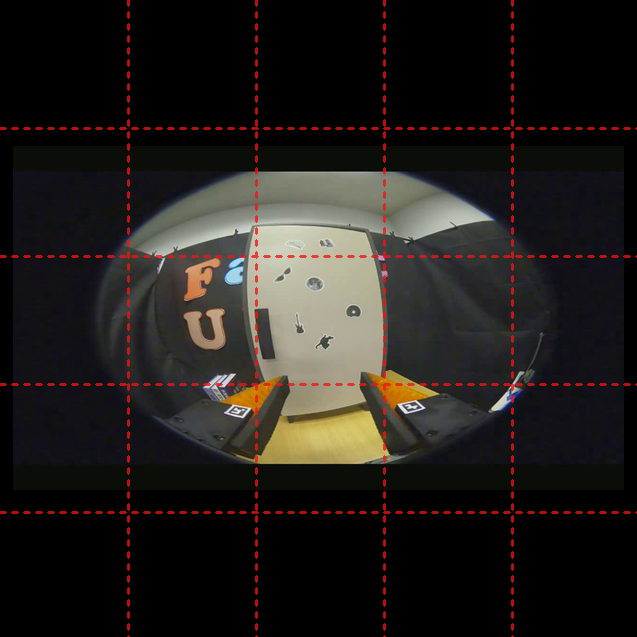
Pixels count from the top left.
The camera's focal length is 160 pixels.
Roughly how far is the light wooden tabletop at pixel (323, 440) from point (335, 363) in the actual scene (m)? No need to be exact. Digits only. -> 0.33
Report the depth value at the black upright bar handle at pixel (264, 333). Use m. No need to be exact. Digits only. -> 0.34
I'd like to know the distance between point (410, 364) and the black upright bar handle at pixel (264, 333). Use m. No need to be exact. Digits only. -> 1.14
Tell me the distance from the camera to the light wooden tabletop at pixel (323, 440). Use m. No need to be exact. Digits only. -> 0.38
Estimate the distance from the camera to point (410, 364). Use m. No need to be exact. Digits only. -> 1.05
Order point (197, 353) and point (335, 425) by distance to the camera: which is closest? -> point (335, 425)
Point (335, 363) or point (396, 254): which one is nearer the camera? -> point (335, 363)
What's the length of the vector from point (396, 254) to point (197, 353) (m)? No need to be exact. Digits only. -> 1.68
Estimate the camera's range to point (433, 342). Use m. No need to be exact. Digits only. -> 0.98
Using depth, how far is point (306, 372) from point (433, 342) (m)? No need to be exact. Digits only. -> 1.06
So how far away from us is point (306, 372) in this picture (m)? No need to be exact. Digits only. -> 0.41
